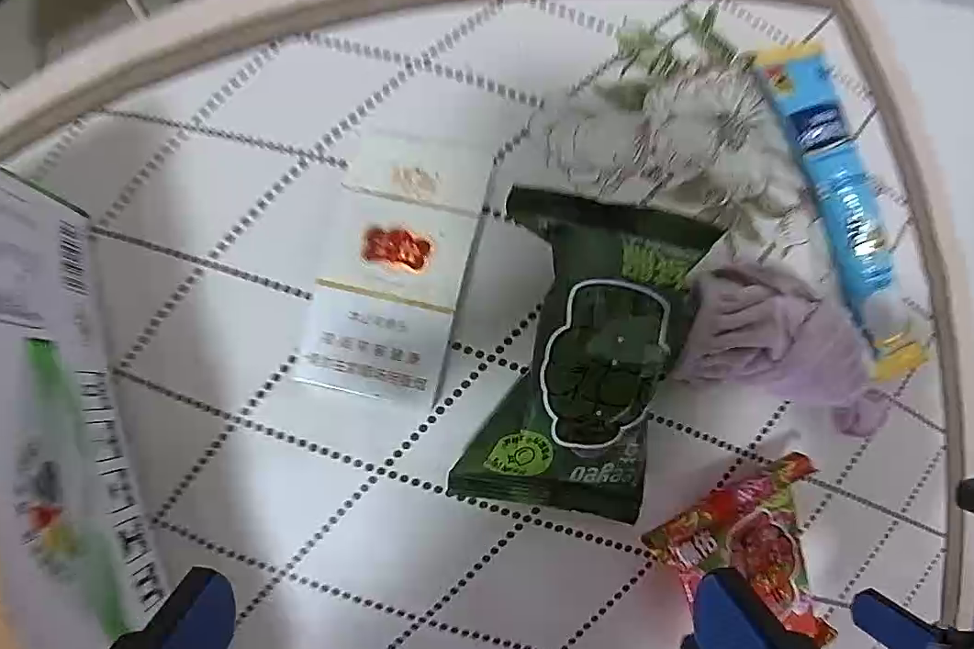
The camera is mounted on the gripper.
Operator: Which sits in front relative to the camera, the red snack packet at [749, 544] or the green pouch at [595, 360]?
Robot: green pouch
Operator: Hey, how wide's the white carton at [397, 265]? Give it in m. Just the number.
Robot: 0.056
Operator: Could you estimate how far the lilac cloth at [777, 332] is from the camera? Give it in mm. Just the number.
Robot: 179
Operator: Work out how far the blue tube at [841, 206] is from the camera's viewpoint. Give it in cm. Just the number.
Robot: 20.6
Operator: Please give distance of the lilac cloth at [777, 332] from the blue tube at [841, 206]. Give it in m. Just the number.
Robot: 0.095
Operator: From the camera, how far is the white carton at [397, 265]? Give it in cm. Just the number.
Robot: 21.2
